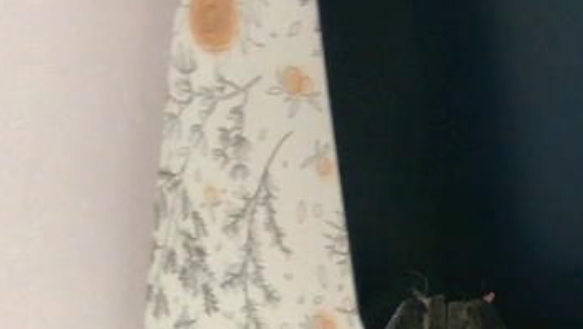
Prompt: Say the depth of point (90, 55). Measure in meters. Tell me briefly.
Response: Looking through the camera, point (90, 55) is about 0.383 m away.

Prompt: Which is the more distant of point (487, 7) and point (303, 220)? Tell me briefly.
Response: For point (487, 7) versus point (303, 220), the deeper object is point (303, 220).

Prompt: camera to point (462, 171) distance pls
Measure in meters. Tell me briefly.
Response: Point (462, 171) has a depth from the camera of 0.276 m.

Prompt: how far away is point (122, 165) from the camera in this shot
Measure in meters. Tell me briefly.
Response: From the lens, point (122, 165) is about 0.428 m away.

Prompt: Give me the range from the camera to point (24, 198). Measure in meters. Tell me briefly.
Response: Measured from the camera, point (24, 198) is 0.393 m away.

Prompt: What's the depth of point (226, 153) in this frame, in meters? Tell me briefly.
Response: Along the camera's viewing axis, point (226, 153) is 0.388 m out.

